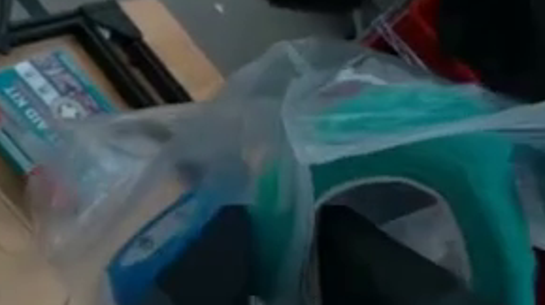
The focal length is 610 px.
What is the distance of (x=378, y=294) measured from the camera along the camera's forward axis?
7.9 cm

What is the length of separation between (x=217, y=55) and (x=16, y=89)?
1.866 m

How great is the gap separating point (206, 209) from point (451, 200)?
43 mm

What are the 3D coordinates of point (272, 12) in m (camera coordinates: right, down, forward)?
(-0.005, -0.668, 2.883)

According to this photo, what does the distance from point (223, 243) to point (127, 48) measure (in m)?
0.666

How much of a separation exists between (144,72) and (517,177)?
646mm

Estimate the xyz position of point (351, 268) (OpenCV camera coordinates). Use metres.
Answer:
(0.011, 0.016, 0.088)

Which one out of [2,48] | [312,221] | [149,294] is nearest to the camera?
[149,294]

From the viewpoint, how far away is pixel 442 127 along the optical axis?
98mm

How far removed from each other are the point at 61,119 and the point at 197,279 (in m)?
0.502

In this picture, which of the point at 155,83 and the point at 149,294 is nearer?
the point at 149,294

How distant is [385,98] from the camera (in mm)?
108

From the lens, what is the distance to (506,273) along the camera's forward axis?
0.342 feet

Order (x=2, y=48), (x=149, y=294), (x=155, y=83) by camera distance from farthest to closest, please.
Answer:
(x=155, y=83)
(x=2, y=48)
(x=149, y=294)

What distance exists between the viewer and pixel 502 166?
104 millimetres

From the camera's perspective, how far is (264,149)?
0.353ft

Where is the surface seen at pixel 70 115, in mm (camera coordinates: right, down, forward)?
(-187, -34, 552)

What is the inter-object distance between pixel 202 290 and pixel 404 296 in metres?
0.024

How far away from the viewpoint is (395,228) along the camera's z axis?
0.105 metres

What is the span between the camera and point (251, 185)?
0.107 m

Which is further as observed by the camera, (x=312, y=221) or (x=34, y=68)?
(x=34, y=68)

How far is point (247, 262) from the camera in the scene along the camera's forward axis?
0.088 metres
